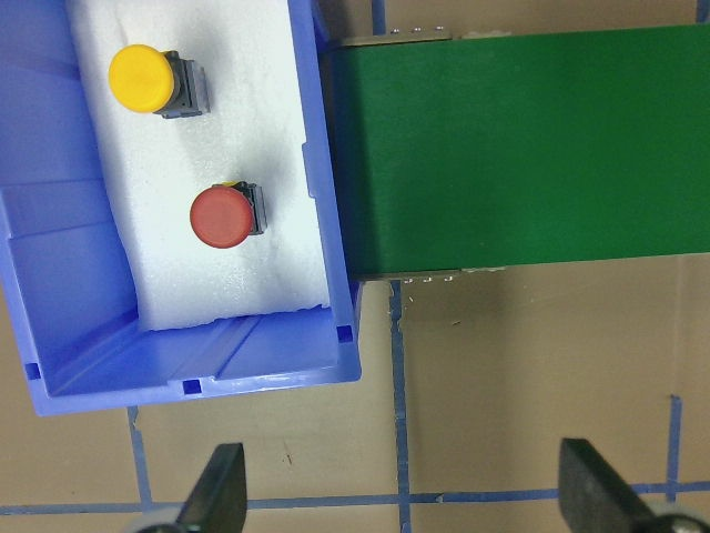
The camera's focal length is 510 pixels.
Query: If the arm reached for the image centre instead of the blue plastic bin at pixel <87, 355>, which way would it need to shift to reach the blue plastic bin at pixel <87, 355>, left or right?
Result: left
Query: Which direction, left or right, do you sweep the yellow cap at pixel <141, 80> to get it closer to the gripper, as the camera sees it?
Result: right
